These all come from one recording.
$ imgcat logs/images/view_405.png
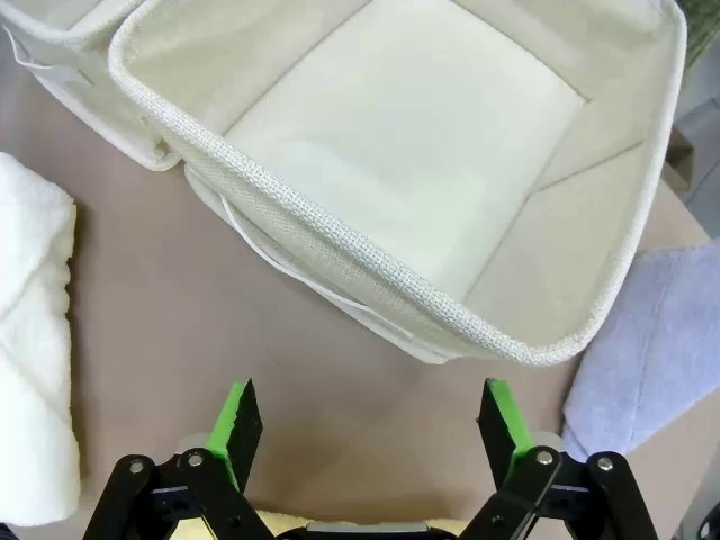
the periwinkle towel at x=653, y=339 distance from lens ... 216 mm
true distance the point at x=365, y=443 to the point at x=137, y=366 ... 153 mm
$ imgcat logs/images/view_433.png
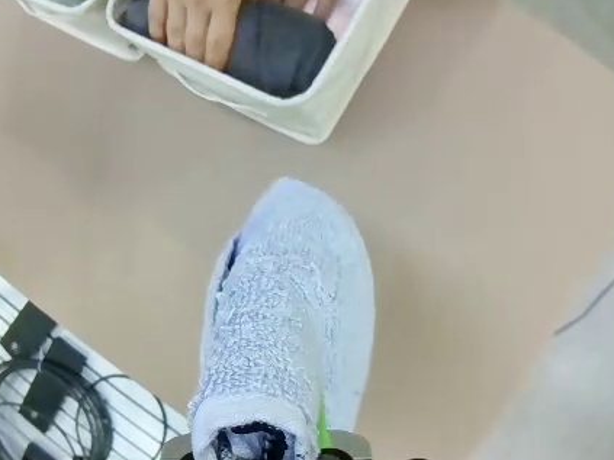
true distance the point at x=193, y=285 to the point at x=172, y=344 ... 72 mm
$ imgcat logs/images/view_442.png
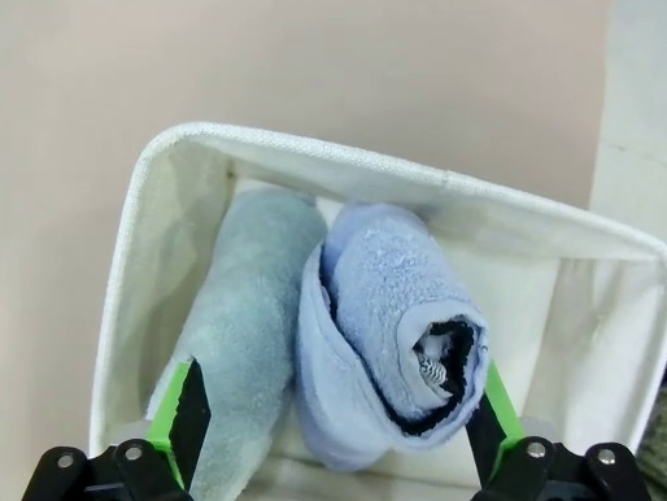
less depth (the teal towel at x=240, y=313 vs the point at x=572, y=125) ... the teal towel at x=240, y=313
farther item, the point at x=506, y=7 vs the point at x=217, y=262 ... the point at x=506, y=7
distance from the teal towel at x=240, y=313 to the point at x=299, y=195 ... 106 mm
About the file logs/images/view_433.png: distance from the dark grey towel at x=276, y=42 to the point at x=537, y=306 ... 374 mm
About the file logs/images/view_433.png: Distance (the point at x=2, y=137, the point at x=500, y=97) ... 595 mm
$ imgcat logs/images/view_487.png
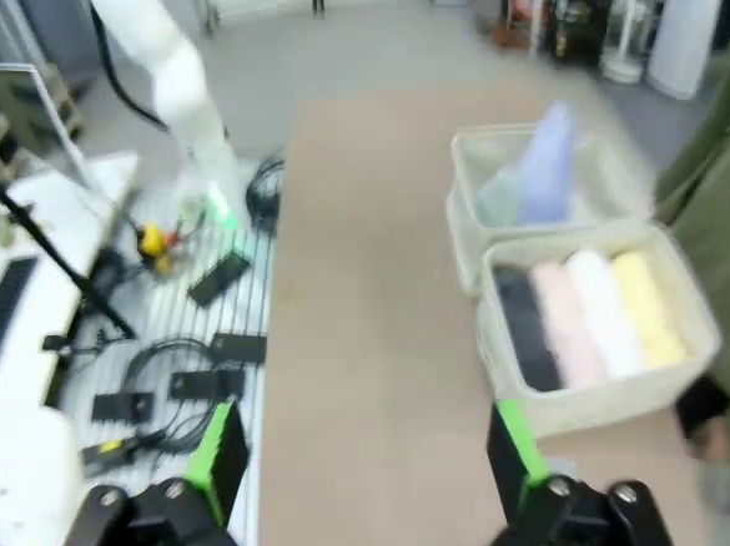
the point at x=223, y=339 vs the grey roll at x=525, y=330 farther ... the point at x=223, y=339
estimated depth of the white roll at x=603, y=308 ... 550 mm
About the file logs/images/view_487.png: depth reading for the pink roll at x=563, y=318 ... 551 mm
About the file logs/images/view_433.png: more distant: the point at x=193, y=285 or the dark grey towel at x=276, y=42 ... the point at x=193, y=285
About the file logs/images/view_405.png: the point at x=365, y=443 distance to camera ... 242 mm
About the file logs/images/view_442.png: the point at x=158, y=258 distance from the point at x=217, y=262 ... 48 mm
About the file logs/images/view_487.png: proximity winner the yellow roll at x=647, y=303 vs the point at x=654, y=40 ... the yellow roll at x=647, y=303
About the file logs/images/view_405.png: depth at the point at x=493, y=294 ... 223 mm
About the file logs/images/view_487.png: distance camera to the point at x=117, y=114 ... 3141 mm
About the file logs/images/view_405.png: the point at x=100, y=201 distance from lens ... 243 mm
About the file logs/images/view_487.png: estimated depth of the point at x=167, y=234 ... 990 mm
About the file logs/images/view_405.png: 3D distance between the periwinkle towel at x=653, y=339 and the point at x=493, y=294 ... 119 mm
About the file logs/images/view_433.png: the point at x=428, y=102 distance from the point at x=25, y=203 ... 483 mm
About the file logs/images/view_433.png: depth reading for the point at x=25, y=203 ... 580 mm
